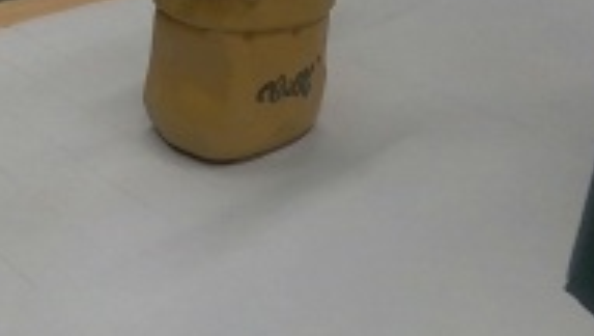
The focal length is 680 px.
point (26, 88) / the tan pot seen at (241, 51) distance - 14.0 cm.
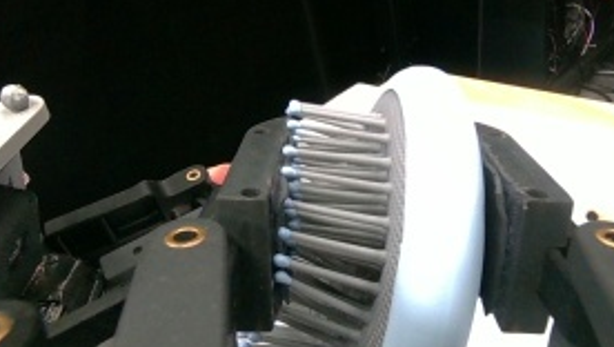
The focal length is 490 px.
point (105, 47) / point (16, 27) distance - 16.9 cm.
